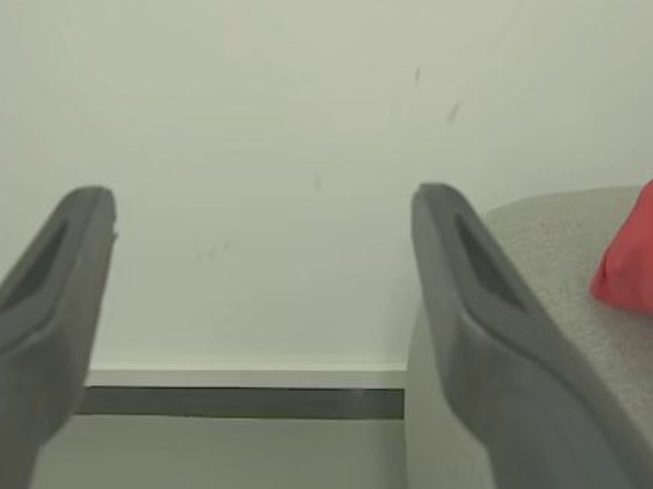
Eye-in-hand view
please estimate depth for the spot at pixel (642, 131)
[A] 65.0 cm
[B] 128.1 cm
A
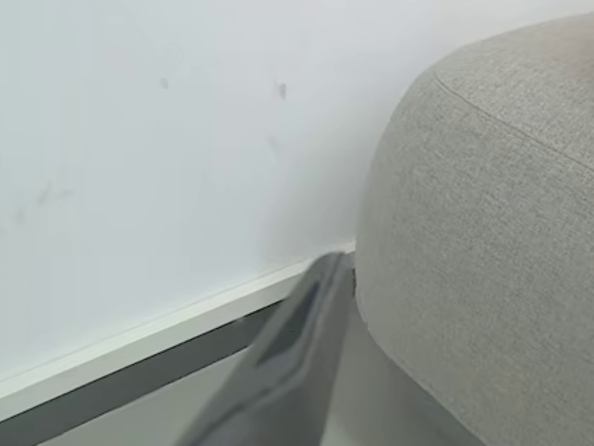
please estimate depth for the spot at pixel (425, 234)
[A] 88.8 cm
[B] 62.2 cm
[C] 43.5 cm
C
